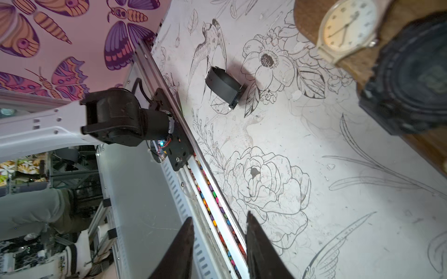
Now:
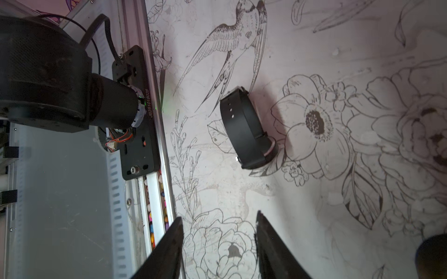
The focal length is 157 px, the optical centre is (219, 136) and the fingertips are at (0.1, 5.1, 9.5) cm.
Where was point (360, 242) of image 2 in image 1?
[322, 110]
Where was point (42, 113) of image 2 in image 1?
[122, 132]
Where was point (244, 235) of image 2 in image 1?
[256, 157]
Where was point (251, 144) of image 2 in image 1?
[234, 94]
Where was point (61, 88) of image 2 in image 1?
[130, 117]
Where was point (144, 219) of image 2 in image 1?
[195, 190]
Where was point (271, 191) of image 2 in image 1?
[260, 117]
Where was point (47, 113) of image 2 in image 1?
[124, 132]
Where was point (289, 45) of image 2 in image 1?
[236, 30]
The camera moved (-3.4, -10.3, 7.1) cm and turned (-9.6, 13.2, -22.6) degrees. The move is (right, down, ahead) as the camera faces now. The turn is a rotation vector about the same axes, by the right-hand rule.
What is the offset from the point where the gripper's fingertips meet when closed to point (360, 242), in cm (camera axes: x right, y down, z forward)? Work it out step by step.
In image 1: (322, 110)
Lens distortion: small
Corrected for the turn = (322, 110) rotated by (9.6, -13.2, 22.6) degrees = (285, 119)
Disparity in y = 119 - 242 = -123 px
Pixels from centre = 119 - 136 = -17 px
Depth = (focal length · move down - pixels from centre · move ahead) / disparity = (157 · (-10.3) - (-17) · 7.1) / (-123) = (-1617.1 - (-120.7)) / (-123) = -1496.4 / (-123) = 12.2 cm
Right of the camera ≈ 10.9 cm
Down from the camera ≈ 7.7 cm
Offset = (right, down, depth) - fingertips = (10.9, 7.7, 12.2) - (0.1, 5.1, 9.5) = (10.8, 2.6, 2.7) cm
Between the fingers? no
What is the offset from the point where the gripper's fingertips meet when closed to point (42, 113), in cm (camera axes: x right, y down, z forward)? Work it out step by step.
In image 1: (122, 132)
Lens distortion: small
Corrected for the turn = (122, 132) rotated by (9.6, -13.2, 22.6) degrees = (75, 47)
Disparity in y = 47 - 113 = -66 px
Pixels from centre = 47 - 136 = -89 px
Depth = (focal length · move down - pixels from centre · move ahead) / disparity = (157 · (-10.3) - (-89) · 7.1) / (-66) = (-1617.1 - (-631.9)) / (-66) = -985.2 / (-66) = 14.9 cm
Right of the camera = (x - centre x) · depth / focal length = (42 - 219) · 14.9 / 157 = -16.8 cm
Down from the camera = (y - centre y) · depth / focal length = (113 - 136) · 14.9 / 157 = -2.2 cm
Offset = (right, down, depth) - fingertips = (-16.8, -2.2, 14.9) - (0.1, 5.1, 9.5) = (-16.9, -7.3, 5.4) cm
Between the fingers? no
